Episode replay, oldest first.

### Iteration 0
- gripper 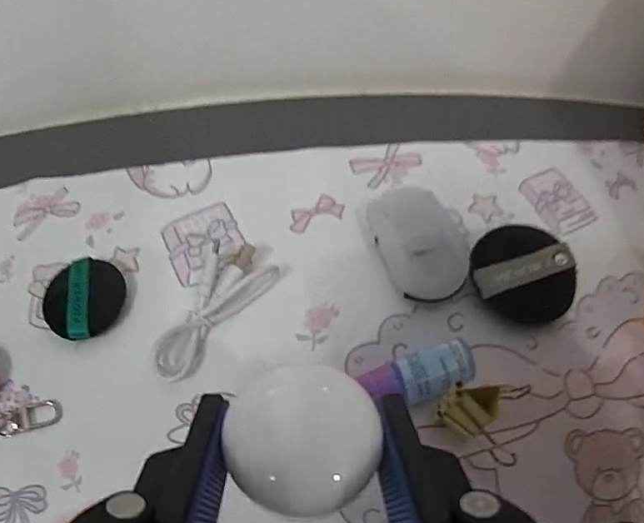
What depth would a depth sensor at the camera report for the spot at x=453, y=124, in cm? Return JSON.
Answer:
{"estimate_cm": 29.9}

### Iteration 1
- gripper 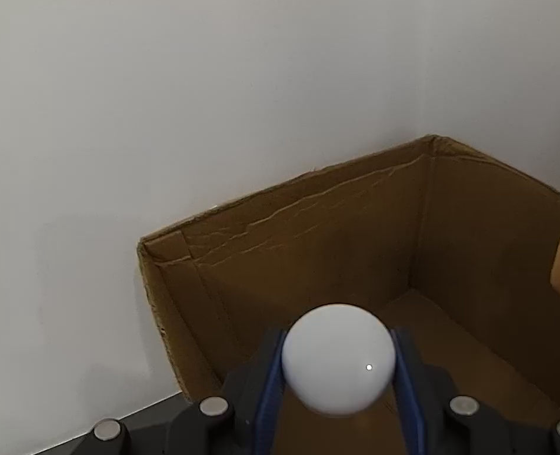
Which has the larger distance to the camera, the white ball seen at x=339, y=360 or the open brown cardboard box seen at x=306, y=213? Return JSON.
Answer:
{"estimate": "open brown cardboard box"}
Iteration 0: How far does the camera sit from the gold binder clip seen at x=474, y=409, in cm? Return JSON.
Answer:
{"estimate_cm": 17.3}
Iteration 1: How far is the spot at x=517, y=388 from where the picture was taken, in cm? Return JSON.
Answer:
{"estimate_cm": 28.8}
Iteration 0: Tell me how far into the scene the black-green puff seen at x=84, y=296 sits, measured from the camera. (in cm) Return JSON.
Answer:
{"estimate_cm": 21.0}
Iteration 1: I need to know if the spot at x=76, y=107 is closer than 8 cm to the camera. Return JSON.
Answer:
{"estimate": false}
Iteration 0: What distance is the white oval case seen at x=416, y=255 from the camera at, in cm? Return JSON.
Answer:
{"estimate_cm": 23.0}
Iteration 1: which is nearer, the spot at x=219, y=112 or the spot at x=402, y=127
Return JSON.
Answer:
{"estimate": "spot at x=219, y=112"}
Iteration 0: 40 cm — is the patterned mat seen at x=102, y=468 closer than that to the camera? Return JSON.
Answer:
{"estimate": true}
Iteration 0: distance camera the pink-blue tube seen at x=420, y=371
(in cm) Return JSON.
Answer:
{"estimate_cm": 19.0}
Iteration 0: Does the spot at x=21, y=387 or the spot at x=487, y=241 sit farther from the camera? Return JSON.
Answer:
{"estimate": "spot at x=487, y=241"}
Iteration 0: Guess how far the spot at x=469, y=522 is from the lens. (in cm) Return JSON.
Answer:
{"estimate_cm": 7.0}
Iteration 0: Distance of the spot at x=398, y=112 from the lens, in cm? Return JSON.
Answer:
{"estimate_cm": 30.2}
